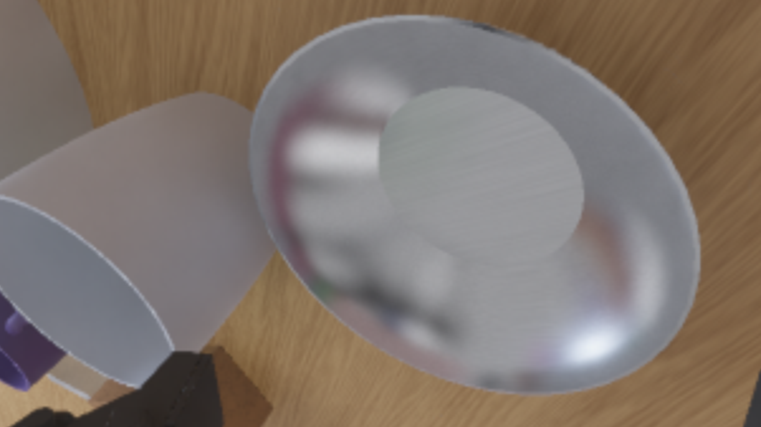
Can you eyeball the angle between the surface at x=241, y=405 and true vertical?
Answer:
0°
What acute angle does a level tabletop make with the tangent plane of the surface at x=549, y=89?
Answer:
37°
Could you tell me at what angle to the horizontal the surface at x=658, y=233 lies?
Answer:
44°
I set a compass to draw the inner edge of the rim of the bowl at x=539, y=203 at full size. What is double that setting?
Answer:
6.1in
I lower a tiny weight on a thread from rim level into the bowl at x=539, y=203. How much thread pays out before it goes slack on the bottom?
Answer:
1.4in
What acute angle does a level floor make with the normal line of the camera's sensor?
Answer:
43°
